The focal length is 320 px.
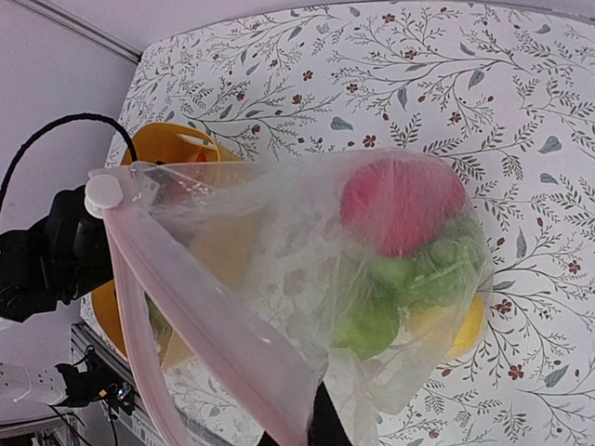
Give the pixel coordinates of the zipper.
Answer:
(204, 316)

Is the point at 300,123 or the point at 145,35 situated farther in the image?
the point at 145,35

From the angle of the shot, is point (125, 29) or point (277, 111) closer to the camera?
point (277, 111)

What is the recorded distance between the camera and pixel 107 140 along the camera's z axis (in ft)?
2.262

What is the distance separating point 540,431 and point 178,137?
0.601 m

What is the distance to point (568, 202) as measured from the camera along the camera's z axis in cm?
25.2

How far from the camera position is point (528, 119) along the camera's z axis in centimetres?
27.9

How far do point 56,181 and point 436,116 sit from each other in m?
0.773

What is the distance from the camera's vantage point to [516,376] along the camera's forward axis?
9.99 inches

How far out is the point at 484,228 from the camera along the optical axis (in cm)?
29.4

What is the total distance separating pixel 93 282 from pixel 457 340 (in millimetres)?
360

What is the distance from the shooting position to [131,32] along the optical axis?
1.925 feet

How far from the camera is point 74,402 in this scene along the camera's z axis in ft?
1.436

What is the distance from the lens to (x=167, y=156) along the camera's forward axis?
17.93 inches

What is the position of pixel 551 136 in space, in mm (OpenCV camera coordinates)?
(280, -95, 265)

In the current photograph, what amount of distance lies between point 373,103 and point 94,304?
1.605ft

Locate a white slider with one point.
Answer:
(103,193)

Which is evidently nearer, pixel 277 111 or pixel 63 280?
pixel 63 280

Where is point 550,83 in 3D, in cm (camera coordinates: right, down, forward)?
(29.6, -16.3, 26.6)
